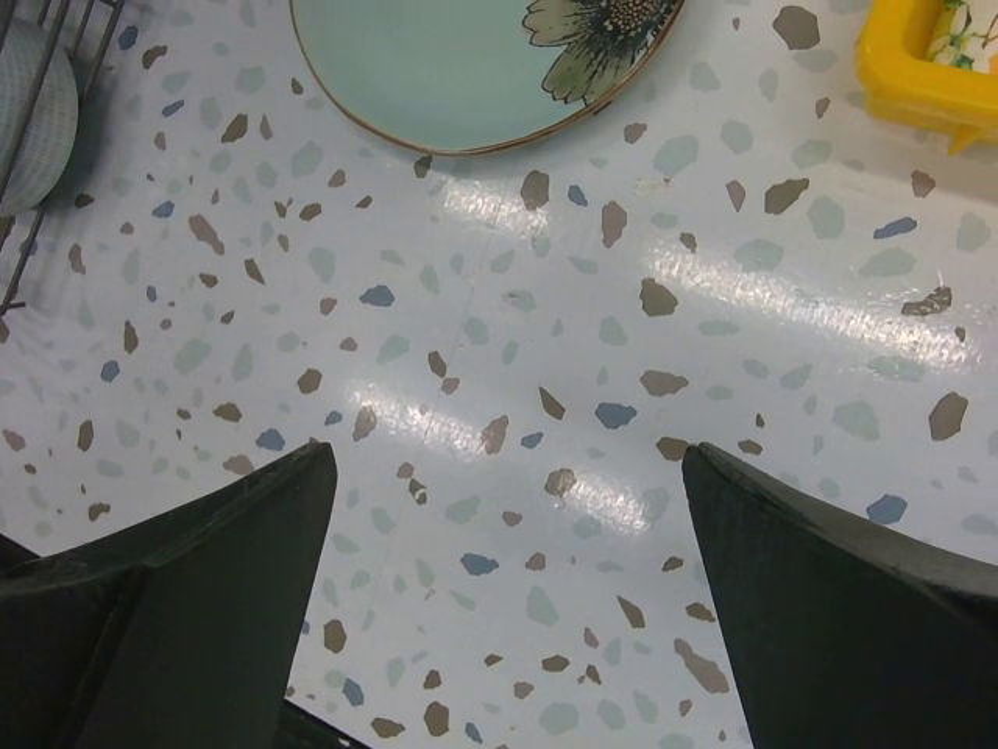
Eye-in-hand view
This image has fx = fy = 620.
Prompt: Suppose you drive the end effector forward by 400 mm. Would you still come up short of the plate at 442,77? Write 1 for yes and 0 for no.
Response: 0

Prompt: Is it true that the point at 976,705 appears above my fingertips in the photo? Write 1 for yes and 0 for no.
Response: 0.

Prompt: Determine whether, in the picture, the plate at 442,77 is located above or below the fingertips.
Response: In the picture, the plate at 442,77 is above the fingertips.

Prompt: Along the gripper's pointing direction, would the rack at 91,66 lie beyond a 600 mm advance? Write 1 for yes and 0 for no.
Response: 0

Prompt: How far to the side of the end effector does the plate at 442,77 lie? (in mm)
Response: Measured left/right from the fingertips, the plate at 442,77 sits 33 mm to the left.

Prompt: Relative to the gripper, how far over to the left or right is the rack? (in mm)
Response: The left-right offset of the rack with respect to the end effector is 252 mm to the left.

